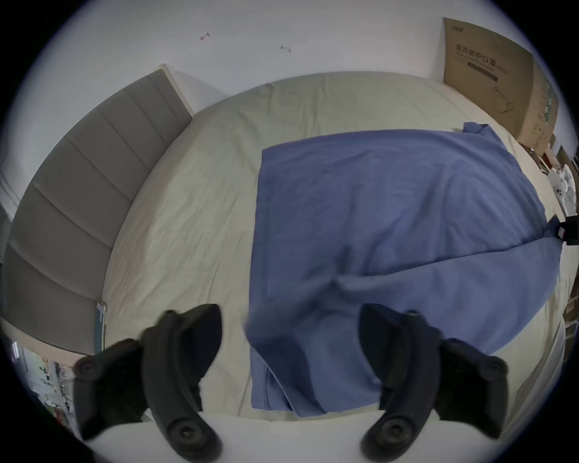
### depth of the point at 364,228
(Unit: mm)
178 mm

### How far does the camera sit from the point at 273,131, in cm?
32.5 cm

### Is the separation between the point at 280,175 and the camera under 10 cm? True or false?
false

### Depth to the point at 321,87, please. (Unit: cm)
43.9 cm

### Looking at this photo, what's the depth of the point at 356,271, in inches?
6.2 in

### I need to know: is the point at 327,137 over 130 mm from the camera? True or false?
true

